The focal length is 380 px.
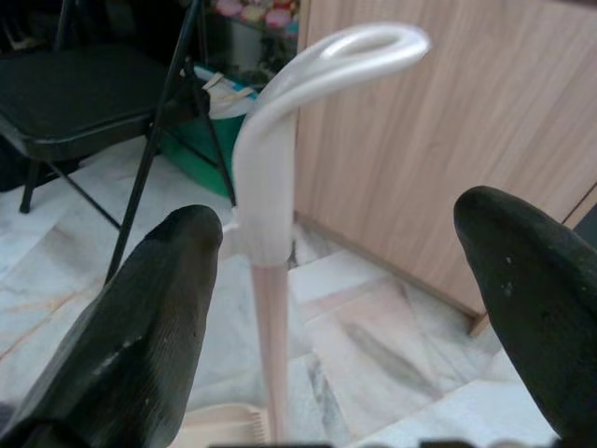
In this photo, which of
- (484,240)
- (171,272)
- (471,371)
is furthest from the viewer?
(471,371)

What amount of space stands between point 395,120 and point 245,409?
0.603m

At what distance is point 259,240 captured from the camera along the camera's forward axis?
5.41 inches

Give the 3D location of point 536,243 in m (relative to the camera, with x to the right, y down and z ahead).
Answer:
(0.046, 0.005, 0.073)

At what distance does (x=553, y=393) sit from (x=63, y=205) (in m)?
1.212

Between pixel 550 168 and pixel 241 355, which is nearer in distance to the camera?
pixel 550 168

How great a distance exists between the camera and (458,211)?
0.342ft

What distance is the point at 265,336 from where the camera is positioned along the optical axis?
0.194 m

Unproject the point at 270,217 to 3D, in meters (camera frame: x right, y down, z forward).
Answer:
(-0.010, 0.000, 0.127)

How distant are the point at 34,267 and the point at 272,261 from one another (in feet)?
3.254

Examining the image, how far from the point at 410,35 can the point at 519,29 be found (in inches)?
21.28

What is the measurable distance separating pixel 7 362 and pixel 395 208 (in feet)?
2.816

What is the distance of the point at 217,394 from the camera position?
2.447ft

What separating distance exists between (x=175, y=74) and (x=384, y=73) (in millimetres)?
710

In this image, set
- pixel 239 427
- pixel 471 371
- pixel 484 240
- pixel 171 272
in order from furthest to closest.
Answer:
pixel 471 371 → pixel 239 427 → pixel 484 240 → pixel 171 272

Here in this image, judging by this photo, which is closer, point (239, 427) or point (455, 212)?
point (455, 212)

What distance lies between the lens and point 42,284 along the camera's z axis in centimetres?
87.7

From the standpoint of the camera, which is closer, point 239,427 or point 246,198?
point 246,198

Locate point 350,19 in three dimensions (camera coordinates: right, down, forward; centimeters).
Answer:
(8.6, -33.9, 63.9)

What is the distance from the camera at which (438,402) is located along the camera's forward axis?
30.67 inches

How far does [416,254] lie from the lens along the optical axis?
865 mm

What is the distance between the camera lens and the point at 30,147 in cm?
62.7

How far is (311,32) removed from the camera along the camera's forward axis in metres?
0.691
